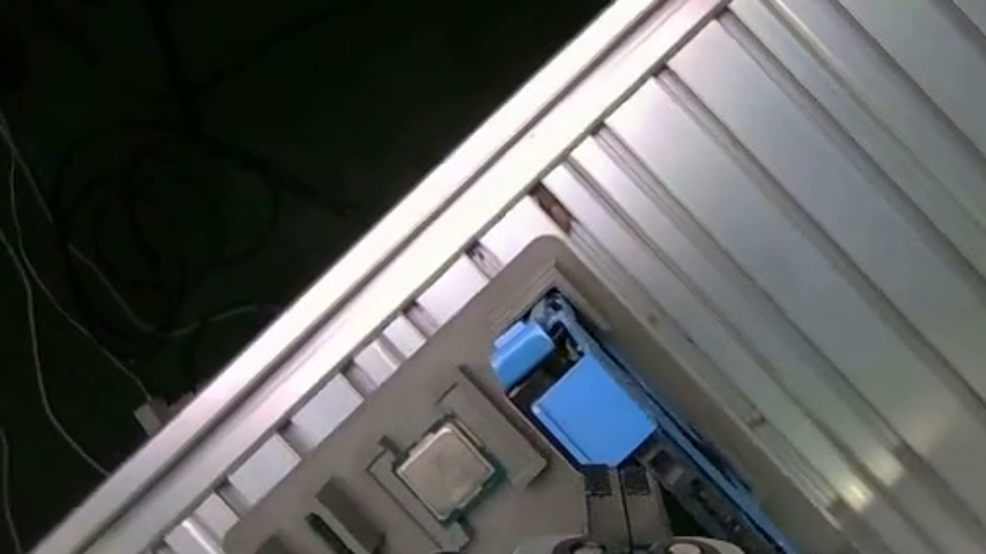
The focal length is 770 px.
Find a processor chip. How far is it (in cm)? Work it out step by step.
Location: (444, 469)
Edges: (418, 442), (474, 498)
Size in the image = sqrt((474 - 418)^2 + (498 - 442)^2) = 79 px
True size ≈ 3.5 cm
Depth = focal length * true size / size in the image = 770 * 3.5 / 79 = 34.1 cm
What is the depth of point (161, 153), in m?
1.19
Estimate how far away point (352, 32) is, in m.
1.19
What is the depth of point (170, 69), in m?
1.18
